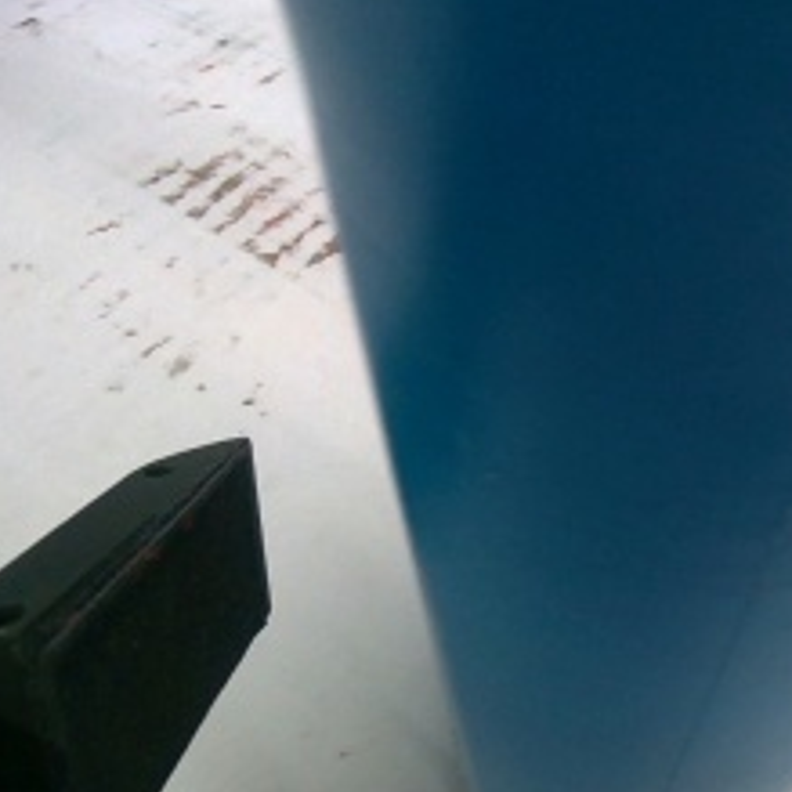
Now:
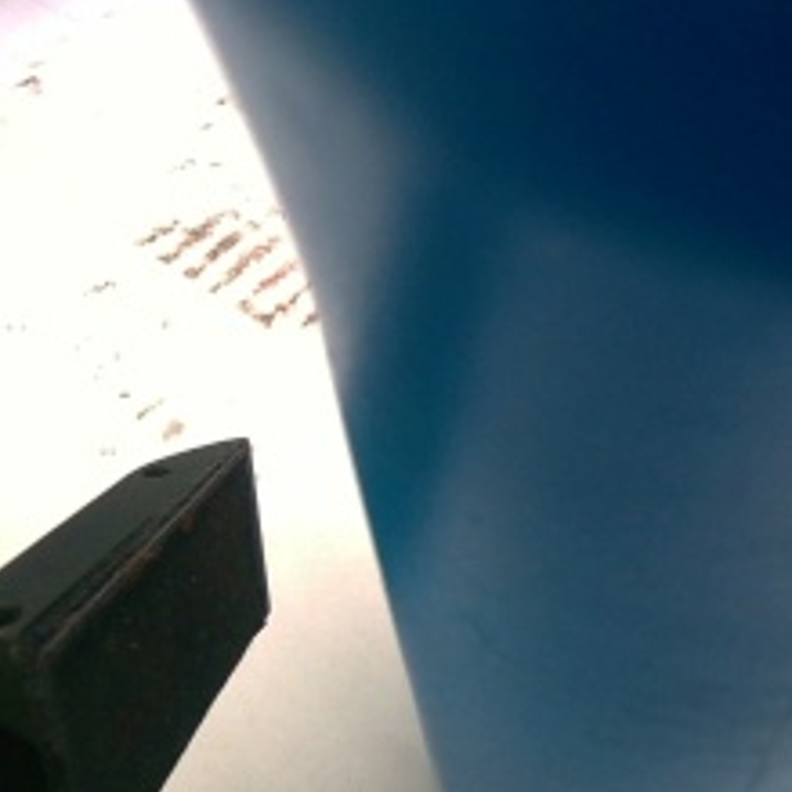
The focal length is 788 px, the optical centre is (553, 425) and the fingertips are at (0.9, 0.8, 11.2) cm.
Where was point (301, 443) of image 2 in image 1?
[306, 373]
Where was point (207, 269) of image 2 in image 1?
[211, 209]
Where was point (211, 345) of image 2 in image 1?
[216, 284]
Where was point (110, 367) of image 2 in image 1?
[116, 305]
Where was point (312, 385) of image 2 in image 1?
[320, 325]
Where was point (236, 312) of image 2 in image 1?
[241, 252]
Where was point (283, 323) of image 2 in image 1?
[288, 262]
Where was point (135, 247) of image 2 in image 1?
[138, 188]
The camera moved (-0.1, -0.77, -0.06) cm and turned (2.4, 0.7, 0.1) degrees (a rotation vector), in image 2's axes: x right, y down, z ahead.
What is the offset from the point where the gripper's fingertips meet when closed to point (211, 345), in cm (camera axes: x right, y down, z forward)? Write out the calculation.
Same point in image 1: (216, 284)
Lens distortion: small
Without the rotation = (216, 284) rotated by (-2.4, -0.7, -0.1) degrees = (207, 318)
Parallax in y = 318 - 345 = -27 px
Pixels from centre = 318 - 425 = -107 px
Depth = (focal length * move down - pixels from centre * move ahead) / parallax = (788 * (-0.77) - (-107) * (-0.06)) / (-27) = (-606.76 - 6.42) / (-27) = -613.18 / (-27) = 22.7 cm
Right of the camera = (x - centre x) * depth / focal length = (211 - 553) * 22.7 / 788 = -9.9 cm
Down from the camera = (y - centre y) * depth / focal length = (345 - 425) * 22.7 / 788 = -2.3 cm
From the fingertips = (right, down, depth) - fingertips = (-9.9, -2.3, 22.7) - (0.9, 0.8, 11.2) = (-10.8, -3.1, 11.5) cm
Between the fingers? no
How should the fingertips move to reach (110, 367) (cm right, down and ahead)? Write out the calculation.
Same point in image 1: (116, 305)
Lens distortion: small
Without the rotation = (116, 305) rotated by (-2.4, -0.7, -0.1) degrees = (106, 339)
Parallax in y = 339 - 367 = -28 px
Pixels from centre = 339 - 425 = -86 px
Depth = (focal length * move down - pixels from centre * move ahead) / parallax = (788 * (-0.77) - (-86) * (-0.06)) / (-28) = (-606.76 - 5.16) / (-28) = -611.92 / (-28) = 21.9 cm
Right of the camera = (x - centre x) * depth / focal length = (110 - 553) * 21.9 / 788 = -12.3 cm
Down from the camera = (y - centre y) * depth / focal length = (367 - 425) * 21.9 / 788 = -1.6 cm
From the fingertips = (right, down, depth) - fingertips = (-12.3, -1.6, 21.9) - (0.9, 0.8, 11.2) = (-13.2, -2.4, 10.7) cm
Between the fingers? no
